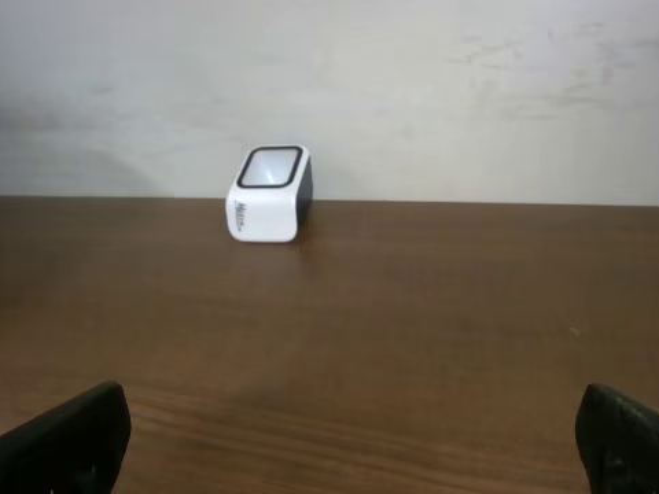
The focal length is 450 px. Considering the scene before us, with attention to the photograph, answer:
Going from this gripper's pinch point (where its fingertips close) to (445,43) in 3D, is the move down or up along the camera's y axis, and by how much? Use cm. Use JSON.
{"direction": "up", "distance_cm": 27.7}

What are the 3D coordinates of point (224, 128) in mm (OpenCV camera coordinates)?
(-152, -173, 654)

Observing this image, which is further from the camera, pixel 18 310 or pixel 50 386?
pixel 18 310

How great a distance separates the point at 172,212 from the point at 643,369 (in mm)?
613

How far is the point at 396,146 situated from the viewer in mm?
598

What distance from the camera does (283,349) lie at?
0.38 m

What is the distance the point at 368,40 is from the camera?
0.54 m

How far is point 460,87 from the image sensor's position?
0.54 metres

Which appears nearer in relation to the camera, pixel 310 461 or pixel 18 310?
pixel 310 461

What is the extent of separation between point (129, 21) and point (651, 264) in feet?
2.31

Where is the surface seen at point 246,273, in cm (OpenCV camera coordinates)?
(-9.2, 3.0, 50.0)

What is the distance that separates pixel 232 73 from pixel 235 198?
191 mm

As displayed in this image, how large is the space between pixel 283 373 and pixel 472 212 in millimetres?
352

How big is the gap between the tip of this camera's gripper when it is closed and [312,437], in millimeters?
224

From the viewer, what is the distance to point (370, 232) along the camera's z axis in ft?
1.83

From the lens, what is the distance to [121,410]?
9.6 cm

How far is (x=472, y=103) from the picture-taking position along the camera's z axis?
54.5cm

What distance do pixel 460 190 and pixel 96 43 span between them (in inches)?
21.88

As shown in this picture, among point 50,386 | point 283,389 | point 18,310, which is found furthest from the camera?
point 18,310

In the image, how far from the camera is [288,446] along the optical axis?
29.4 centimetres

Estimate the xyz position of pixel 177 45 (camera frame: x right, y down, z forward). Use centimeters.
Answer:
(-20.7, -27.5, 61.3)

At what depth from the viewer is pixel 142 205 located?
722mm

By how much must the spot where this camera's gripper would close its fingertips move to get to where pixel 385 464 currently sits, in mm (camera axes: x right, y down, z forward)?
(31, 100, 178)

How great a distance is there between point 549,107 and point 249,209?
0.38 metres

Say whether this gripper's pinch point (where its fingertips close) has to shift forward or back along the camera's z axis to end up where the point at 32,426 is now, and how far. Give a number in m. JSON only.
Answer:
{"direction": "back", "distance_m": 0.021}

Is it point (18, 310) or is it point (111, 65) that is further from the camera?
point (111, 65)

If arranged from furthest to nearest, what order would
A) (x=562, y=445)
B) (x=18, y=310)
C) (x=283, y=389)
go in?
(x=18, y=310)
(x=283, y=389)
(x=562, y=445)
